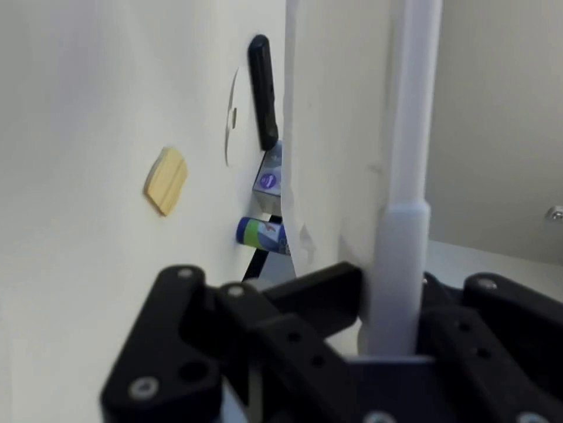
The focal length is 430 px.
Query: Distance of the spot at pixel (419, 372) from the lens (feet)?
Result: 0.3 ft
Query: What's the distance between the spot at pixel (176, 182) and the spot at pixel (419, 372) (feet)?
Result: 1.5 ft
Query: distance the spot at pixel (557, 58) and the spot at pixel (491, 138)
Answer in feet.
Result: 1.7 ft
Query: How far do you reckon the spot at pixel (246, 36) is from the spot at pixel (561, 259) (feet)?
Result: 10.5 ft
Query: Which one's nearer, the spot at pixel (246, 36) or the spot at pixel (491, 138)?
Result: The spot at pixel (246, 36)
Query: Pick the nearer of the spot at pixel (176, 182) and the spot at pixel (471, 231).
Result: The spot at pixel (176, 182)
